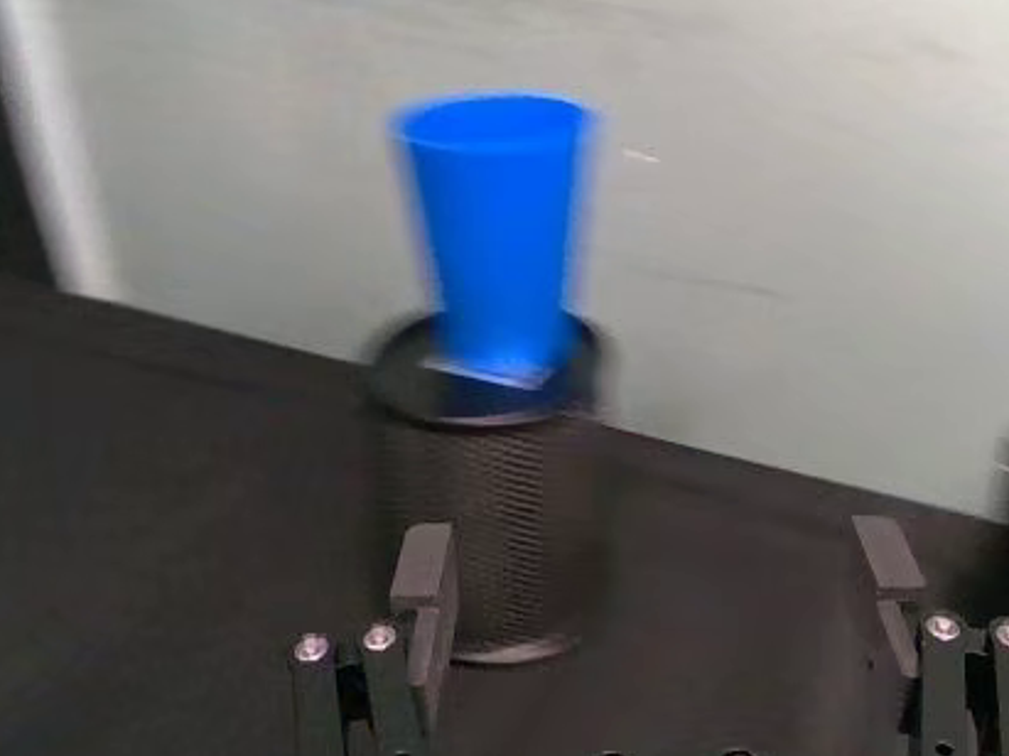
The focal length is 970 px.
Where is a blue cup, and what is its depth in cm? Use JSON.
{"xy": [499, 234], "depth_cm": 29.1}
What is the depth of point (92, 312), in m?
0.575
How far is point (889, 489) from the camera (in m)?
0.698
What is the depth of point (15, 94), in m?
0.935
